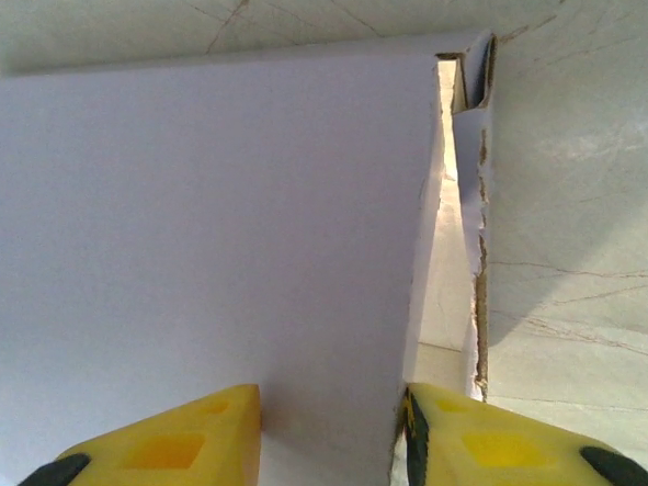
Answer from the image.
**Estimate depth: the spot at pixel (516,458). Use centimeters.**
7.0

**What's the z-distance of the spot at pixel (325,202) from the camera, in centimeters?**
9.4

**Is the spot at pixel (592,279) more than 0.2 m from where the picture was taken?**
no

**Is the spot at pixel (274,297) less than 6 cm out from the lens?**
no

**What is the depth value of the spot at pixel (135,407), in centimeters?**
11.9

